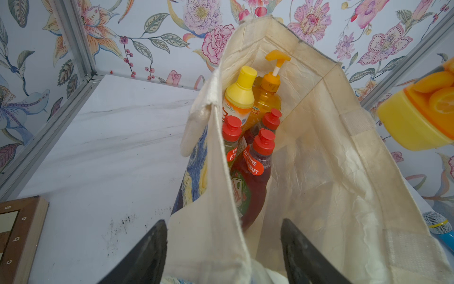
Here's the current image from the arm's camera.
[request] How far off are the gripper fingertips from the yellow cap at x=248, y=73, in cm? Digits only.
[reply] 21.3
[request] how much to move the arm left or right and up or down so it lines up with the yellow-capped bottle at x=238, y=98
Use cm.
[reply] 2.3 right, then 2.4 up
[request] Say whether the arm needs to shift left or right to align with the red cap at x=264, y=145.
[reply] right
